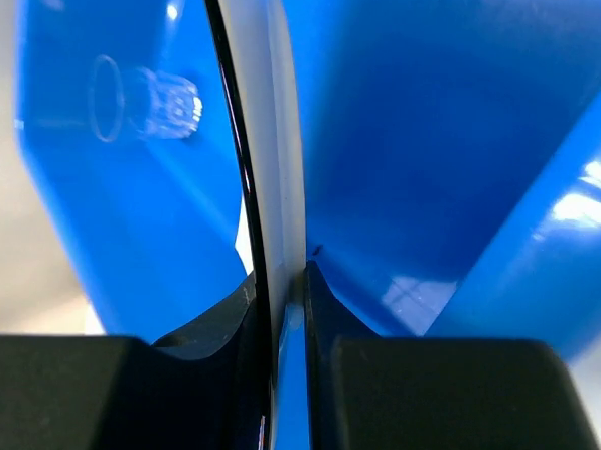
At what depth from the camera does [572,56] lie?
7.13 inches

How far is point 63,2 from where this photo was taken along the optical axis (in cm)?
37.5

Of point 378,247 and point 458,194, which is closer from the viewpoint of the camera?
point 458,194

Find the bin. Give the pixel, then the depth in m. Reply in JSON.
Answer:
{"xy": [426, 128], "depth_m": 0.236}

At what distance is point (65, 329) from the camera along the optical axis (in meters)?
0.762

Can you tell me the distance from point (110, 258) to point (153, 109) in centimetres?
17.3

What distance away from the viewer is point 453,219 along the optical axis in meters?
0.231

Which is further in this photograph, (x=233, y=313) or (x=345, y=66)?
(x=345, y=66)

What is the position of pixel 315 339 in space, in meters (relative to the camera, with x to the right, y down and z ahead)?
(0.003, 0.023, 0.079)

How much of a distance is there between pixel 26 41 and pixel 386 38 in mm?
365

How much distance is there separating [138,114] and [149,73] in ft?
0.148

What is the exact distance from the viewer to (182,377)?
46 millimetres

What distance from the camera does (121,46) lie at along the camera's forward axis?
1.312 ft

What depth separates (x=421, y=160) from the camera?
0.788 ft

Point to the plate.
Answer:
(275, 128)

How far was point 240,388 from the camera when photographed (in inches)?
2.81

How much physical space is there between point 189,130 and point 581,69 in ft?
1.069

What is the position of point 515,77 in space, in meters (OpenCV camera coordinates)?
(0.111, -0.076, 0.198)

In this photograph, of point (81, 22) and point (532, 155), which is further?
point (81, 22)

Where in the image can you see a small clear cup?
[159, 103]
